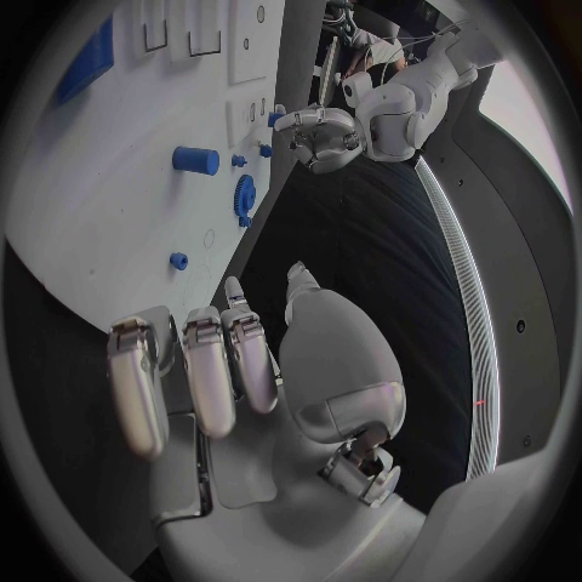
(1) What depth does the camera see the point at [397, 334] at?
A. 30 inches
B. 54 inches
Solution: A
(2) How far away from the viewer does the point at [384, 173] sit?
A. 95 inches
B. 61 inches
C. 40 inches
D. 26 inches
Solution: B
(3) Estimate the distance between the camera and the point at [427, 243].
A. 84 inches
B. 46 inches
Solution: B
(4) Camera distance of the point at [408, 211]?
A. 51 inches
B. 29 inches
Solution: A
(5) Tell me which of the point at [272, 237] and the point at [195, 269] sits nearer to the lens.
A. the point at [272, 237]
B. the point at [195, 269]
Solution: B
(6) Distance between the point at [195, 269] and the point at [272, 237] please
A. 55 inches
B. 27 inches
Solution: B
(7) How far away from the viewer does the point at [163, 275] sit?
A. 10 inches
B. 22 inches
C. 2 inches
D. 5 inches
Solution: D
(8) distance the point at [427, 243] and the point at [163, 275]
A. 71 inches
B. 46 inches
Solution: A
